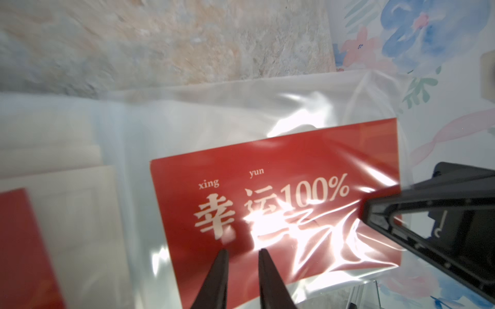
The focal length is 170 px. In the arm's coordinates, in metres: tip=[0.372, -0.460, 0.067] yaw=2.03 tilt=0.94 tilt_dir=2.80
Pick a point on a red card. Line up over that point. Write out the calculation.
Red card: at (274, 193)
Spot straight below the gripper: (232, 249)
Gap right in the image ≈ 0.021 m
Gap up in the image ≈ 0.031 m
Image right, in the arm's axes = (cos(yaw), sin(yaw)) = (cos(2.03), sin(2.03)) = (-0.443, 0.896)
Image up, in the arm's axes = (-sin(yaw), cos(yaw)) = (-0.896, -0.443)
Move = gap right · image right + gap up · image up = 0.021 · (-0.443, 0.896) + 0.031 · (-0.896, -0.443) = (-0.037, 0.005) m
New position = tip + move = (0.372, -0.460) + (-0.037, 0.005) = (0.335, -0.455) m
Distance to move = √((-0.037)² + 0.005²) = 0.037 m
Lined up before the move (within 0.02 m)? 0.037 ≥ 0.02, so no
